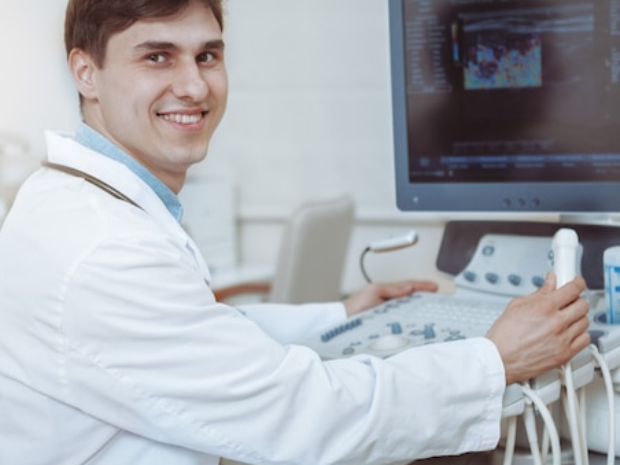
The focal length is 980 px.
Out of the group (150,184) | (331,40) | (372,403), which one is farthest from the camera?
(331,40)

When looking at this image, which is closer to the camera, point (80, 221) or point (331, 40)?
point (80, 221)

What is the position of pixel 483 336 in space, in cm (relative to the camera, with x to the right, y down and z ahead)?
(23, 14, 133)

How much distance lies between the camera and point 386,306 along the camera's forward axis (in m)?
1.60

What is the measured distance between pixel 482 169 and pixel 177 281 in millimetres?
683

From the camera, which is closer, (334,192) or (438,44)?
(438,44)

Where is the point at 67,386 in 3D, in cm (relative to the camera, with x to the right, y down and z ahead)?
(-29, 18, 118)

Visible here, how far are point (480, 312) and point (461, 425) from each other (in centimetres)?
30

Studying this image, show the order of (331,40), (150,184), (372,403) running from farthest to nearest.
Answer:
1. (331,40)
2. (150,184)
3. (372,403)

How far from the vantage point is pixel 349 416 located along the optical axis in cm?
118

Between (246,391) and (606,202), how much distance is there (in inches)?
28.8

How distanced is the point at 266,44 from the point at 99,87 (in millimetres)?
2038

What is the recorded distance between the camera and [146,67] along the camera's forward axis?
1.36 metres

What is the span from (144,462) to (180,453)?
5 centimetres

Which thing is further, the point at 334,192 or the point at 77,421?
the point at 334,192

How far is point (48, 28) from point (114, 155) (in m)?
2.14

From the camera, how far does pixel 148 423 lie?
1173 mm

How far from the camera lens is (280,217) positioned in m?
3.45

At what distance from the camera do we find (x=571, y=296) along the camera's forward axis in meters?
1.30

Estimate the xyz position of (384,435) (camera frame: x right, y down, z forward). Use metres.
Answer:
(0.09, 0.25, 1.20)

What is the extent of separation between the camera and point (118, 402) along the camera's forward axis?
45.9 inches

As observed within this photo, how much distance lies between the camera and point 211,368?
45.2 inches

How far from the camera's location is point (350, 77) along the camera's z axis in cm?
331
